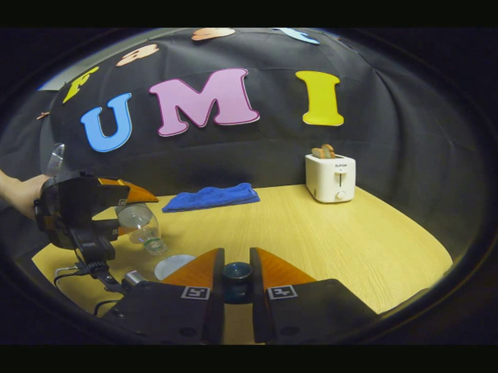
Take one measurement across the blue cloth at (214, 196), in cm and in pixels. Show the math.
True size ≈ 34.8 cm
Endpoints: (168, 202), (254, 191)
Size in pixels = √((254 - 168)² + (202 - 191)²) = 87 px
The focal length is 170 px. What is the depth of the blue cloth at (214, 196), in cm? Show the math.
Distance from the camera = focal length · true size / size in pixels = 170 · 34.8 / 87 = 68.0 cm
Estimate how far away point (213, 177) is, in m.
0.675
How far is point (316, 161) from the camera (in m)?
0.460
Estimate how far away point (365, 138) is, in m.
0.523
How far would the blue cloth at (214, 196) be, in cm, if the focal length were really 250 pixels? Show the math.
Distance from the camera = focal length · true size / size in pixels = 250 · 34.8 / 87 = 100.0 cm
